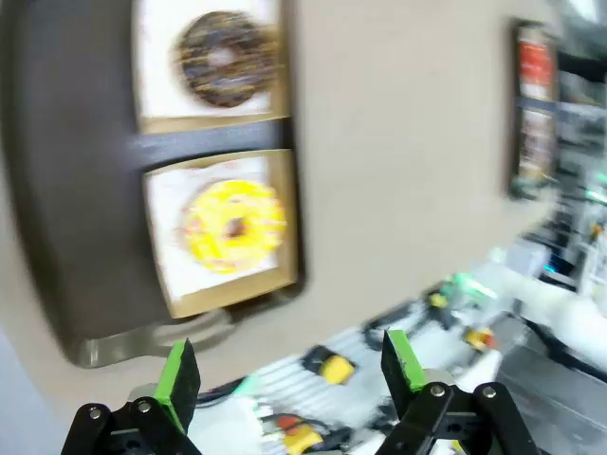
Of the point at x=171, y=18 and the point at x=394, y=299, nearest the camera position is the point at x=171, y=18.
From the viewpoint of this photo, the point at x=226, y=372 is forty-one centimetres away.
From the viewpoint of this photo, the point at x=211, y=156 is thirty centimetres away.
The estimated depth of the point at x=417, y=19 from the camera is forty centimetres.
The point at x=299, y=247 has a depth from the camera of thirty-eight centimetres.
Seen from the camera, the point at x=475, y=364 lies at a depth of one hundred six centimetres.
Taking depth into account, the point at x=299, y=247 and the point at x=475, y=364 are one hundred three centimetres apart.
